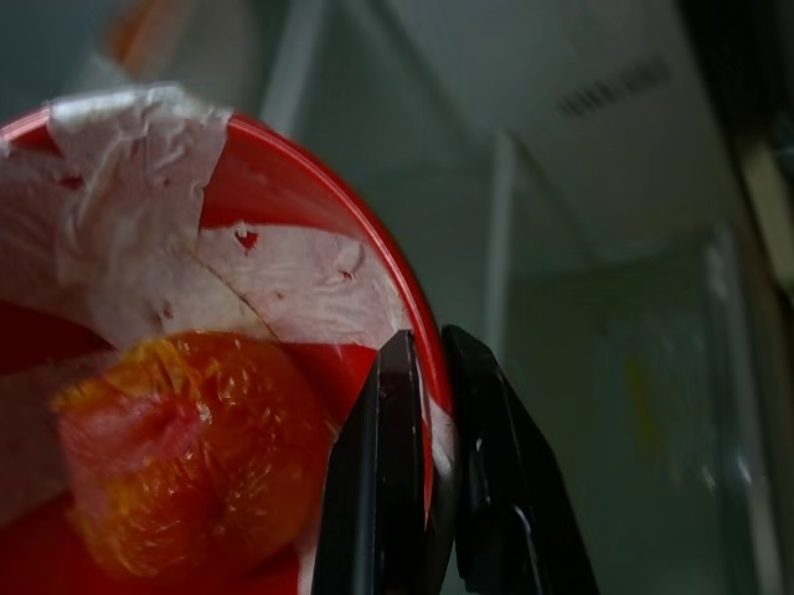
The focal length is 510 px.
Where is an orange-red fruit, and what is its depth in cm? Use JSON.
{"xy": [196, 445], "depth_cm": 11.3}
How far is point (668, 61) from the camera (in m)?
0.31
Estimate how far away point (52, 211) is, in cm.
11.8
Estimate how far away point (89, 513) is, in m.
0.12
